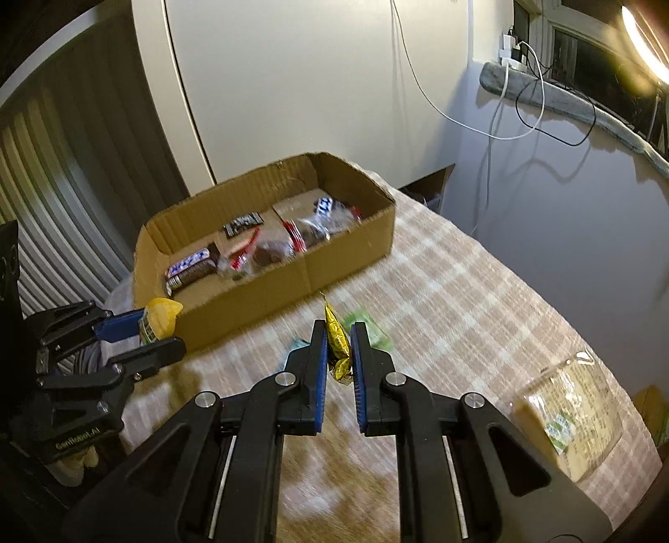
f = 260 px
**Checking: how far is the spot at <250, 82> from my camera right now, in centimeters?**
I'd estimate 26.3 centimeters.

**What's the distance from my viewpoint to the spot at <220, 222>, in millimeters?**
About 314 millimeters.

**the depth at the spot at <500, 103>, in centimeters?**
Roughly 43.2 centimeters from the viewpoint.

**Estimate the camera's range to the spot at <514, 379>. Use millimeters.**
Close to 166 millimeters.

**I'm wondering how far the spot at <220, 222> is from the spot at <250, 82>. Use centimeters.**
About 19.4 centimeters.

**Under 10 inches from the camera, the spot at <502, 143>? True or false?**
False

